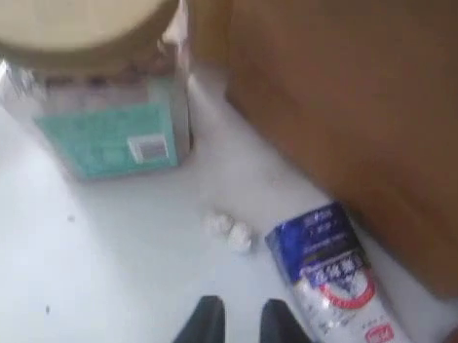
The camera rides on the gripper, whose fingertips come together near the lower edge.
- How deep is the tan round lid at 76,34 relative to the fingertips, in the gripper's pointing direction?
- Ignoring sideways offset, the tan round lid at 76,34 is ahead of the fingertips along the approach axis by 89 millimetres.
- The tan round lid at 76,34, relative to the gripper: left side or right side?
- The side of the gripper that the tan round lid at 76,34 is on is the left.
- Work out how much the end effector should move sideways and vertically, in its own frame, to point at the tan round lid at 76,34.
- The in-plane displacement from the gripper axis to the tan round lid at 76,34 amounts to 61 millimetres to the left and 71 millimetres up.
